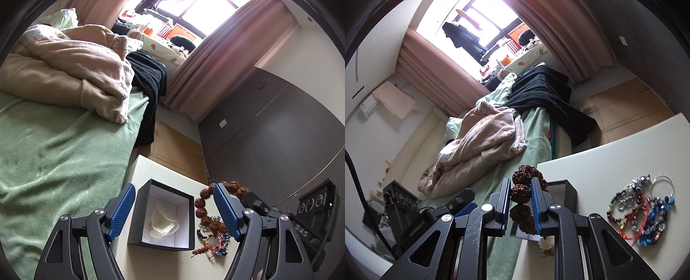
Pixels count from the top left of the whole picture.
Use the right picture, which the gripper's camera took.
How much larger is the depth of the spot at pixel (538, 133) than that of the spot at pixel (505, 224)?
[A] 20.8 cm
[B] 10.1 cm
[C] 42.8 cm
[D] 88.1 cm
C
For this image, is the camera closer to the spot at pixel (447, 64) or not, when compared with the spot at pixel (480, 120)?
[A] No
[B] Yes
A
The spot at pixel (454, 143) vs the spot at pixel (518, 150): is the first one nearer the camera?
[A] Yes
[B] No
B
The spot at pixel (518, 150) is how far from the spot at pixel (447, 64)?
[A] 46.6 cm
[B] 174.3 cm
[C] 90.1 cm
B
the depth at the spot at pixel (572, 87)?
[A] 73.0 cm
[B] 244.0 cm
[C] 133.5 cm
C
Checking: how far is the spot at pixel (480, 120) from the spot at pixel (572, 87)?
[A] 68.2 cm
[B] 118.3 cm
B
